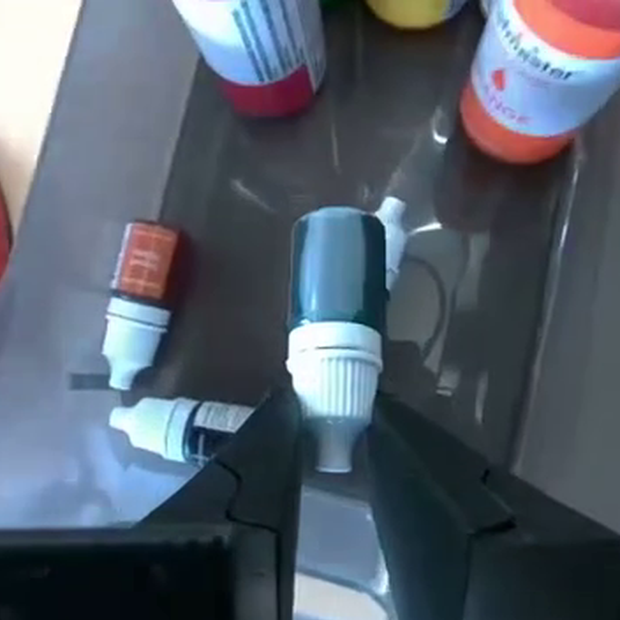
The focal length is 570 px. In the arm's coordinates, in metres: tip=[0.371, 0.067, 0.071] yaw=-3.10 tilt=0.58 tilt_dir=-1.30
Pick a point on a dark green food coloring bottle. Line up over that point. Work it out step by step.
Dark green food coloring bottle: pixel (340, 280)
Where the gripper would land: (347, 421)
Error right in the image ≈ 0.000 m
Error up in the image ≈ 0.025 m
Image right, in the arm's axes = (cos(yaw), sin(yaw)) = (cos(-3.10), sin(-3.10)) = (-0.999, -0.042)
Image up, in the arm's axes = (-sin(yaw), cos(yaw)) = (0.042, -0.999)
Move = error right × image right + error up × image up = 0.000 × (-0.999, -0.042) + 0.025 × (0.042, -0.999) = (0.001, -0.025) m
New position = tip + move = (0.371, 0.067) + (0.001, -0.025) = (0.372, 0.042) m
Length of the move = √(0.001² + (-0.025)²) = 0.025 m
Lined up before the move (within 0.02 m)? 0.025 ≥ 0.02, so no
